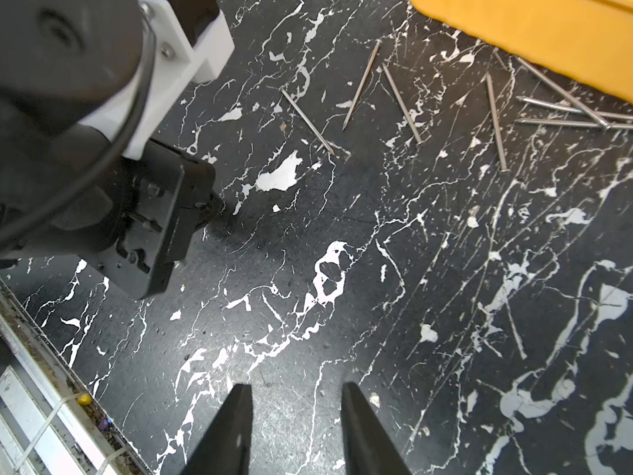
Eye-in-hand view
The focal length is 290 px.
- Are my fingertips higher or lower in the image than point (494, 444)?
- The fingertips are higher in the image.
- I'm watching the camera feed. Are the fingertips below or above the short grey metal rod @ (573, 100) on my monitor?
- In the camera image, the fingertips are below the short grey metal rod @ (573, 100).
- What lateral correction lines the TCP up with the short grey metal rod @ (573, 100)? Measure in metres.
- 0.179 m right, roughly.
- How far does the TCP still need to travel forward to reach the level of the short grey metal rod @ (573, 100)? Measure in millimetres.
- Around 144 mm to go.
